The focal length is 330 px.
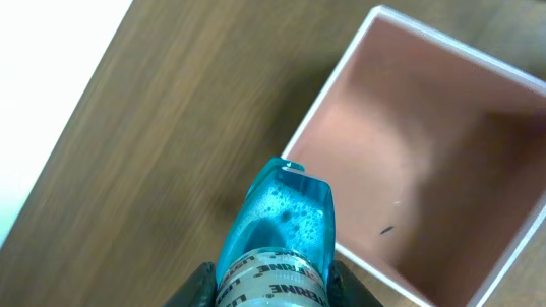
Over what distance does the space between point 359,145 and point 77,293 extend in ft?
1.335

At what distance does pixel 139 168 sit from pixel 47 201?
0.153 meters

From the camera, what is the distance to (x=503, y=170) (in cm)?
32.5

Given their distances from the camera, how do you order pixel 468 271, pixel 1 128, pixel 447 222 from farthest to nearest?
1. pixel 1 128
2. pixel 447 222
3. pixel 468 271

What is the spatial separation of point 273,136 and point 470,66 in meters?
0.206

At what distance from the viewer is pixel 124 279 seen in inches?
16.22

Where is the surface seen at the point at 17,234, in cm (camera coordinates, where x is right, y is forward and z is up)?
(-36.2, 46.3, -11.5)

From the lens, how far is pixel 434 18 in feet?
1.177

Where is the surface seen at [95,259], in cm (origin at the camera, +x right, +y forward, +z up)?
(-23.3, 42.7, -13.9)

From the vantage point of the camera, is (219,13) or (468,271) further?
(219,13)

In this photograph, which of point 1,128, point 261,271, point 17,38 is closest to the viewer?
point 261,271

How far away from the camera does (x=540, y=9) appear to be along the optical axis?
1.099 feet

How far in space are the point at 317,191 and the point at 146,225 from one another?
0.351 metres

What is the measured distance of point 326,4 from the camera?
1.278ft

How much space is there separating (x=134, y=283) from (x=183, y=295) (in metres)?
0.391

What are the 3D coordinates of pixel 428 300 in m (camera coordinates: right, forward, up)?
(0.136, 0.283, -0.129)

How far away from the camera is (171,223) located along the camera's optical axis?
40.4 cm

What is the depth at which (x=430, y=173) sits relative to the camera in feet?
1.122

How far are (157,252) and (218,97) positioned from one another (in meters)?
0.206

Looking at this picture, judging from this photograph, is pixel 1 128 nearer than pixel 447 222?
No

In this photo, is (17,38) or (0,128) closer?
(17,38)

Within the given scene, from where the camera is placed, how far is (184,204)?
1.322ft

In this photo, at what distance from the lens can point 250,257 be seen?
0.091m
